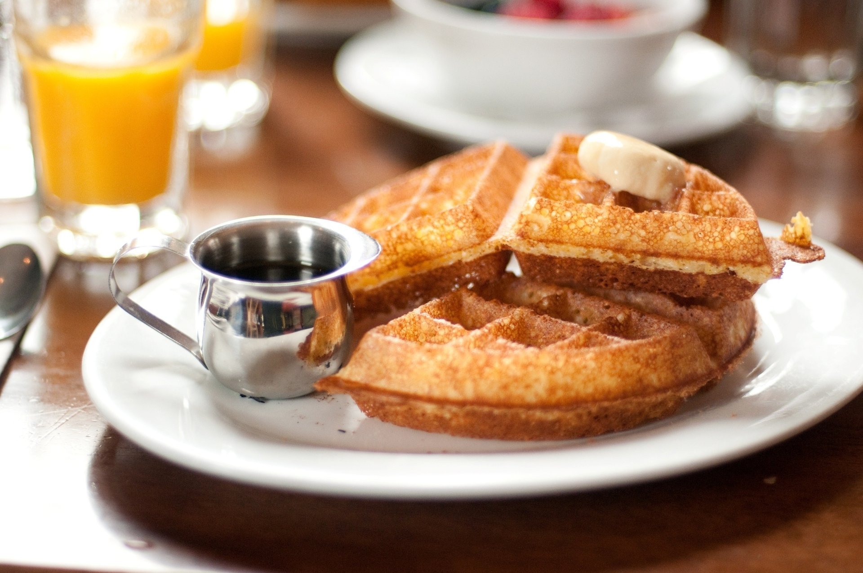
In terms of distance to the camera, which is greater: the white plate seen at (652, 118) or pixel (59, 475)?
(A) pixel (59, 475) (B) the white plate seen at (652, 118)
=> (B)
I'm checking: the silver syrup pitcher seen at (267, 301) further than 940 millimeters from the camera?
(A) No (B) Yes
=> (A)
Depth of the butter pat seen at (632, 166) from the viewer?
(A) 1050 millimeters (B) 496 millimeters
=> (B)
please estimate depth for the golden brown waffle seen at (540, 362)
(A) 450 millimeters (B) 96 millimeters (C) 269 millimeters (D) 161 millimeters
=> (A)
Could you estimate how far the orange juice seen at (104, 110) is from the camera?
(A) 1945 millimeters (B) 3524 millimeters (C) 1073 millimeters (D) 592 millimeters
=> (D)
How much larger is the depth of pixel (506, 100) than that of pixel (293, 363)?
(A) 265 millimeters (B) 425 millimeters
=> (A)
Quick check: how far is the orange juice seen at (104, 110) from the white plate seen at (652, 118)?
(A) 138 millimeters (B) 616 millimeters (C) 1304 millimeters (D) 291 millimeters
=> (D)
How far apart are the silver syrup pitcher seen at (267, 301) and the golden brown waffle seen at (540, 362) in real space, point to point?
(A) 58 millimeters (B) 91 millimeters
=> (B)
